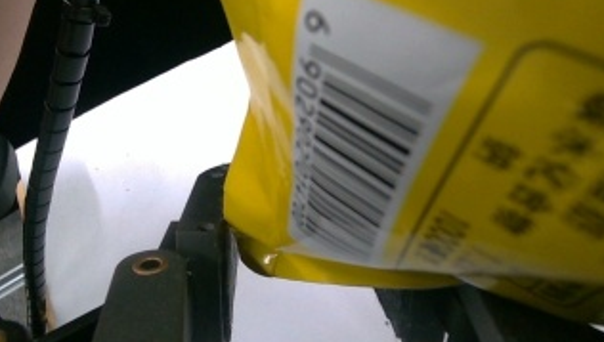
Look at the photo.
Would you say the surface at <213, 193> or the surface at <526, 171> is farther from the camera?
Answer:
the surface at <213, 193>
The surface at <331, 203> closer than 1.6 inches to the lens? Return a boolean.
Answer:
false
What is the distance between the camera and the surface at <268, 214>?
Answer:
approximately 3.0 inches
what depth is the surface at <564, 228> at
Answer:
approximately 2.3 inches
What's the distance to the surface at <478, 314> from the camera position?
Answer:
approximately 2.6 inches
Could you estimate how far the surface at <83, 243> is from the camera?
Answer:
approximately 10.6 inches
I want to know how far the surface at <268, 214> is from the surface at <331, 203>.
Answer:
approximately 0.7 inches
